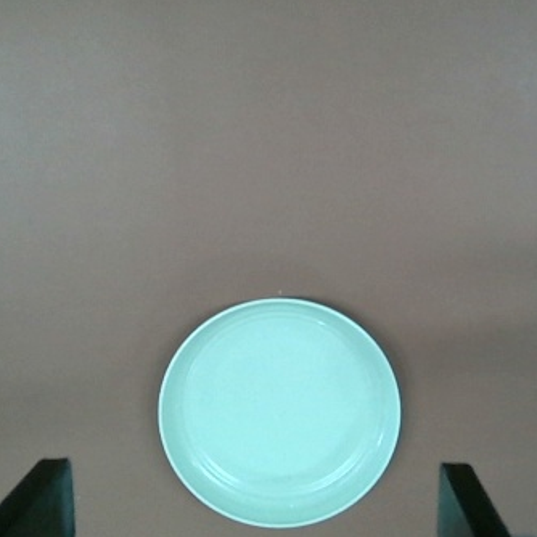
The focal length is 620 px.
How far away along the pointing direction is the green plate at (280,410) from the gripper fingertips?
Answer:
356 mm.
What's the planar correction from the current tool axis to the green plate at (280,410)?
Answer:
5 mm left, then 119 mm down.
